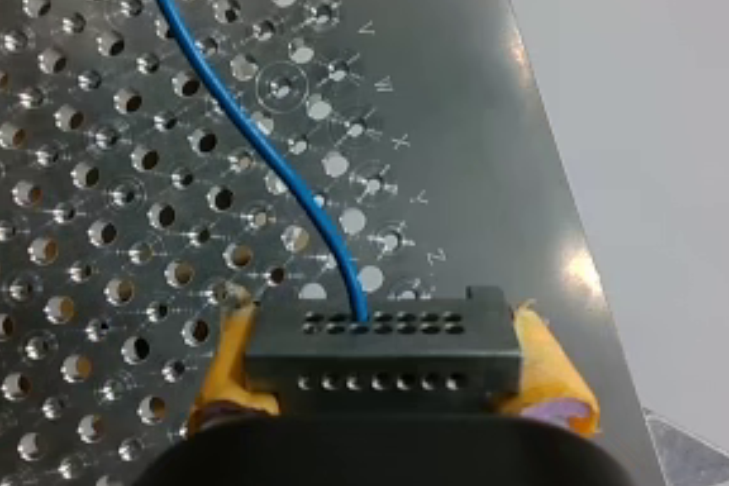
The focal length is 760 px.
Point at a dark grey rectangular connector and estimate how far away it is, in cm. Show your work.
Pixel: (429, 360)
Opposite edges: (246, 353), (517, 349)
Size in the image = √((517 − 246)² + (353 − 349)²) = 271 px
Physical size ≈ 3.8 cm
Depth = focal length × physical size / size in the image = 760 × 3.8 / 271 = 10.7 cm
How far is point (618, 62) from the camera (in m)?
0.262
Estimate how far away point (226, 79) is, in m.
0.255
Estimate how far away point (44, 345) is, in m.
0.249
